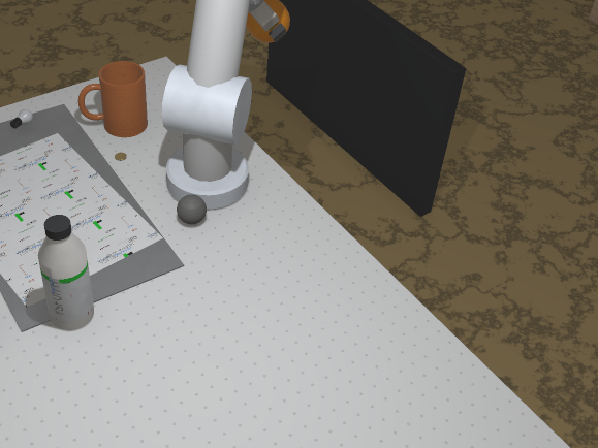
How far from the camera would you say the mug at <120, 100> is, in millimetres? -> 1288 millimetres from the camera.
Report the point-to-point distance between the ball at <191, 209> and point <263, 349>. Give it in millimetres. -> My estimate is 240 millimetres.
How far back from the lens is point <263, 349>, in millimetres? -> Close to 1056 millimetres.
depth of the ball at <191, 209>
Give it in millimetres. -> The ball at <191, 209> sits about 1177 millimetres away.
Identify whichever of point <136, 249> and point <470, 435> lies farther from the camera. -> Looks like point <136, 249>.
